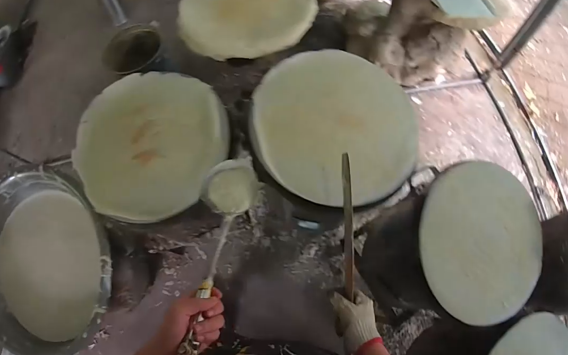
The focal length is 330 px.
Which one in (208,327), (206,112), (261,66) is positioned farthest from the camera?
(261,66)

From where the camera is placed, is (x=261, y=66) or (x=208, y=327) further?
(x=261, y=66)

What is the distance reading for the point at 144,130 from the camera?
26.94 inches

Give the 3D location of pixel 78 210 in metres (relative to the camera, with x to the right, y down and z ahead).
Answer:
(-0.516, 0.092, 0.704)

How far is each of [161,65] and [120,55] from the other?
250mm

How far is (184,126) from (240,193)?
0.253 meters

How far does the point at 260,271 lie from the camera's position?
1396 millimetres

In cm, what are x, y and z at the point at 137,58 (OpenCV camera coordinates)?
(-68.2, -54.8, 134.1)

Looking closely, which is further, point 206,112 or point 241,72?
point 241,72

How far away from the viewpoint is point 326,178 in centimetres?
66.4

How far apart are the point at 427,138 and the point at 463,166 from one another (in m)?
1.048

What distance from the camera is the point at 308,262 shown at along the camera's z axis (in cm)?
140.8

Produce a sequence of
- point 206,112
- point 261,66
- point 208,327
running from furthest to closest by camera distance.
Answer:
point 261,66, point 206,112, point 208,327

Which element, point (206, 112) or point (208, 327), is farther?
point (206, 112)

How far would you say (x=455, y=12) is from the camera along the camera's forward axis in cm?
103.7

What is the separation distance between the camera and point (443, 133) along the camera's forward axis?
171.0cm

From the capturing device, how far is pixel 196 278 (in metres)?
1.362

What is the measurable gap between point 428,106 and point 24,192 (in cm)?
196.2

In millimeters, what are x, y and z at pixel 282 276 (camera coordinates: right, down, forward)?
(-6, 440, 1402)

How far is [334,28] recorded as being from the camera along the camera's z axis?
2008mm

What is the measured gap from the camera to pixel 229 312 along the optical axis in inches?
52.54

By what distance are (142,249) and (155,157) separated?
24.02 inches

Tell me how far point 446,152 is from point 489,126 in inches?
16.69
